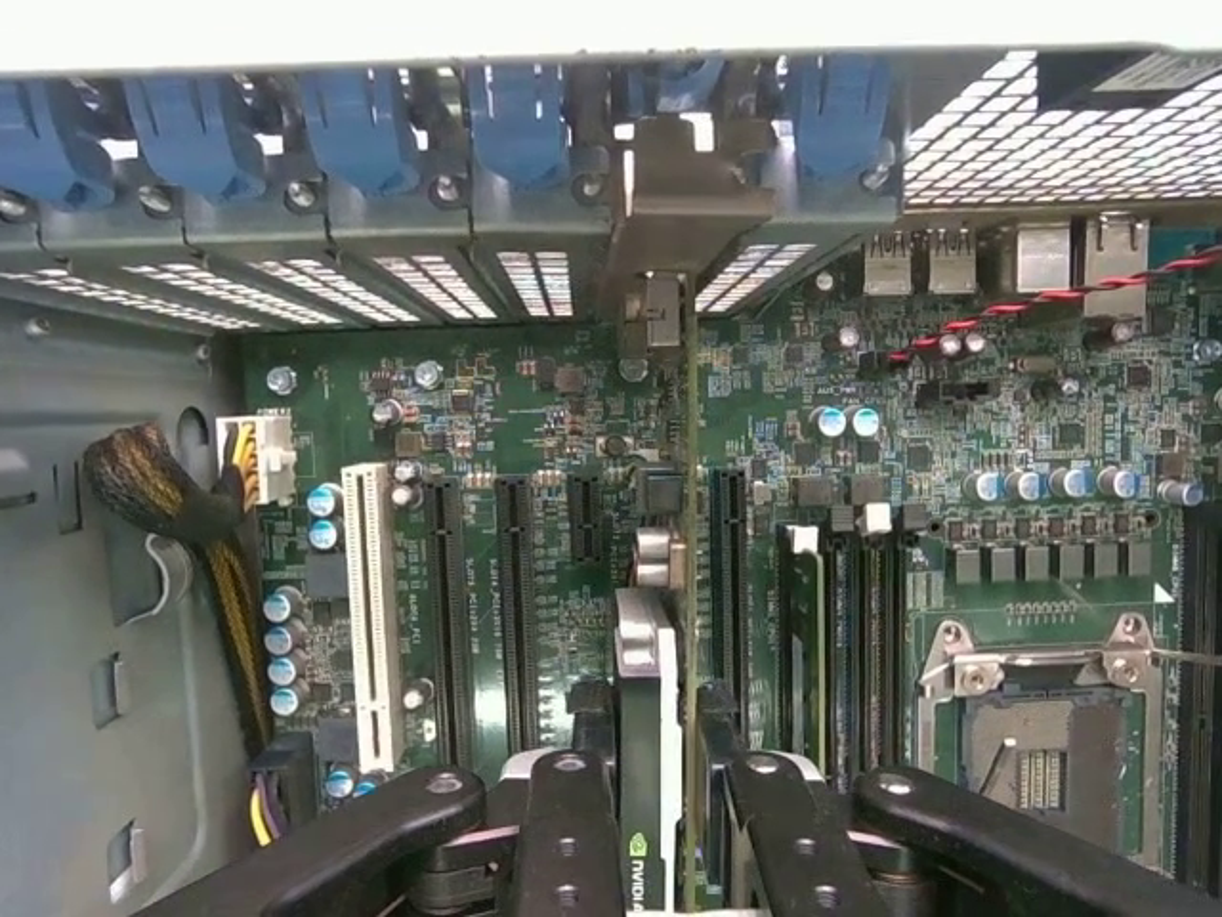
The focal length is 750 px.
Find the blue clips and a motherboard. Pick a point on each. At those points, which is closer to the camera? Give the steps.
Blue clips: pixel (518, 125), depth ≈ 9.3 cm
Motherboard: pixel (518, 402), depth ≈ 21.6 cm
Compare the depths: 9.3 < 21.6
Closer: blue clips
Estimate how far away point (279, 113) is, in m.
0.101
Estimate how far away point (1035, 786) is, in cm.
22.7
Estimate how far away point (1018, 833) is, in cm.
8.6
